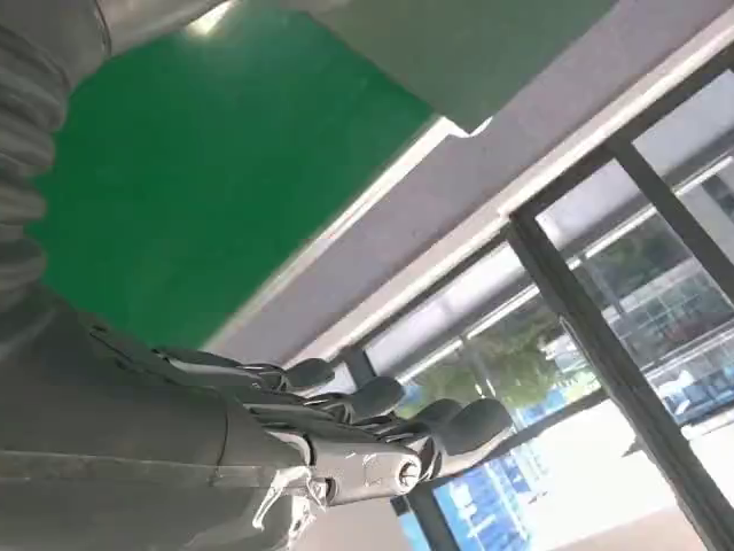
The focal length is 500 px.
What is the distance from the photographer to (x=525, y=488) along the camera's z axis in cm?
262.4

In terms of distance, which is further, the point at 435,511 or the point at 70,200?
the point at 435,511

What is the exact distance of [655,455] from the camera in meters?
2.19

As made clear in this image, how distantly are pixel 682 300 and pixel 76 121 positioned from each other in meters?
2.49

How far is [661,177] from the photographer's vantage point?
226.4cm

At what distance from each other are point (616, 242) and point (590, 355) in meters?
0.57

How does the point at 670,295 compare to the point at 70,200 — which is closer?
the point at 70,200

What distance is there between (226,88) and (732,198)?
241.2 centimetres

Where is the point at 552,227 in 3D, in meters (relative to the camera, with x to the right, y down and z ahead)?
(0.973, -0.250, 2.573)

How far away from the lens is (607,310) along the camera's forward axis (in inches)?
94.60

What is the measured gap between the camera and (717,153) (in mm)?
2163

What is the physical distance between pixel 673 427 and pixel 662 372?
0.820 feet

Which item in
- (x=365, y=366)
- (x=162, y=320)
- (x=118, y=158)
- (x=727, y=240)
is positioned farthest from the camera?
(x=365, y=366)

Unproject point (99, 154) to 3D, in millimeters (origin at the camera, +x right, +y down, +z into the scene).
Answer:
(-265, -120, 499)

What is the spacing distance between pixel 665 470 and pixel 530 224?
1.31 metres

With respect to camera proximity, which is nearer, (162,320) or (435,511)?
(162,320)

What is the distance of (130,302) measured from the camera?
702 mm

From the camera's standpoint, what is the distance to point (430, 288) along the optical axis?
9.779 feet

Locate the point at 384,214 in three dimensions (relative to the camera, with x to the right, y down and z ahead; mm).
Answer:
(94, -316, 2562)

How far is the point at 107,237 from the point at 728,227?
8.080 ft

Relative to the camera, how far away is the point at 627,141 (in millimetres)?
2289

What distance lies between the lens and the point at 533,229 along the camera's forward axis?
257.2 cm

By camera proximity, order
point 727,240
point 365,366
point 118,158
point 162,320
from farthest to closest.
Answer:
point 365,366
point 727,240
point 162,320
point 118,158
